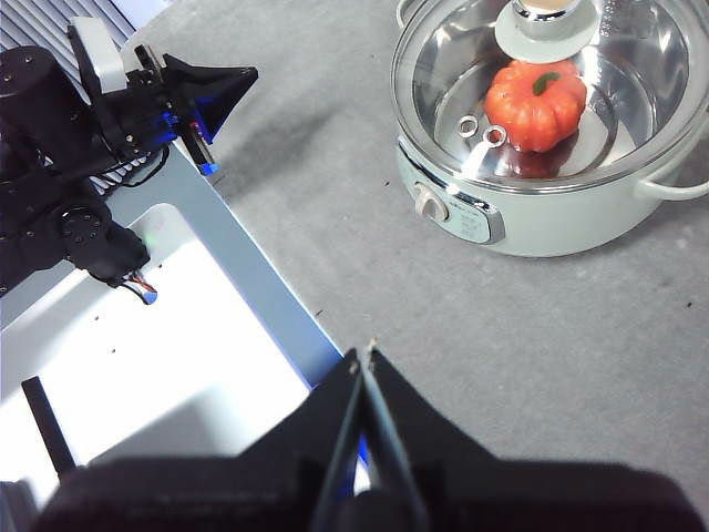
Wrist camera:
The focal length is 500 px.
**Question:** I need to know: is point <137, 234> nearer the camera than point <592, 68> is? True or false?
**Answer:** False.

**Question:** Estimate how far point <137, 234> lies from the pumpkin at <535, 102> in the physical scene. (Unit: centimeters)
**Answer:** 46.6 centimeters.

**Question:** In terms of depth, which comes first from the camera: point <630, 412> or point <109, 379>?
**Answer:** Point <630, 412>.

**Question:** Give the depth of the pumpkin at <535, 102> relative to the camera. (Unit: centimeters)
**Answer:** 40.9 centimeters.

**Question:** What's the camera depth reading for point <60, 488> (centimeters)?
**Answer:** 5.4 centimeters.

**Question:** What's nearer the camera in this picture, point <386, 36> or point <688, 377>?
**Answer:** Point <688, 377>.

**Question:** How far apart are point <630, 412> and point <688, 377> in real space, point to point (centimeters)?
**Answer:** 5.3 centimeters.

